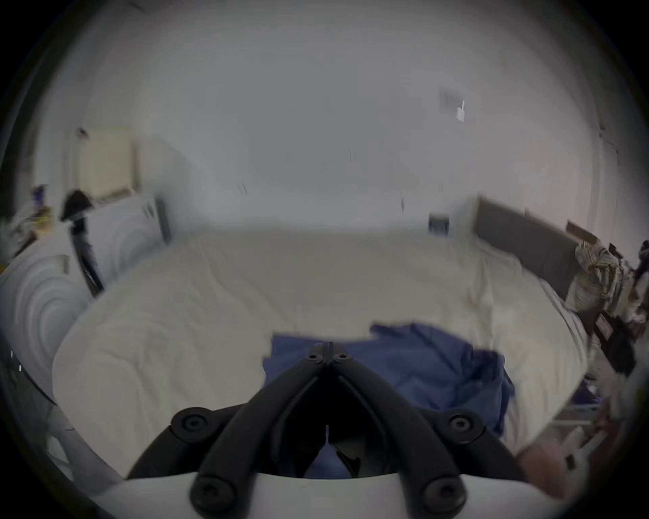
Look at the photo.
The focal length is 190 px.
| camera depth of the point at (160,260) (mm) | 645 |
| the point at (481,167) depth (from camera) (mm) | 950 |
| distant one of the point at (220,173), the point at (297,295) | point at (220,173) |
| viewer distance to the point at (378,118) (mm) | 854 |
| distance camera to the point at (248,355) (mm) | 341 |
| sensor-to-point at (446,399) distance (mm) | 248 |
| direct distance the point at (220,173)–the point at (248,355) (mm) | 1051 |
